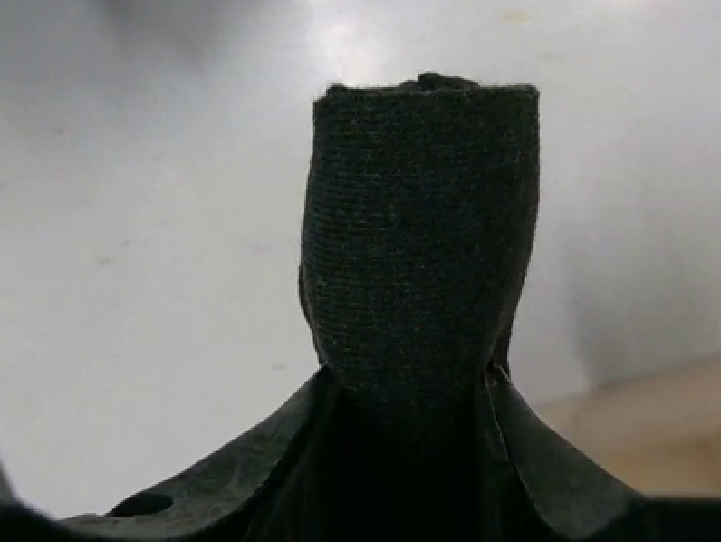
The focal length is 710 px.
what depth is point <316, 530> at 95 millimetres
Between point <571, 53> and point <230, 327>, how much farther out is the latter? 72 millimetres
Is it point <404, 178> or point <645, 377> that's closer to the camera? point <404, 178>
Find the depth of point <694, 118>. 233 millimetres
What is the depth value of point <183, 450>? 338 millimetres
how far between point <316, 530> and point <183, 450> 259 millimetres
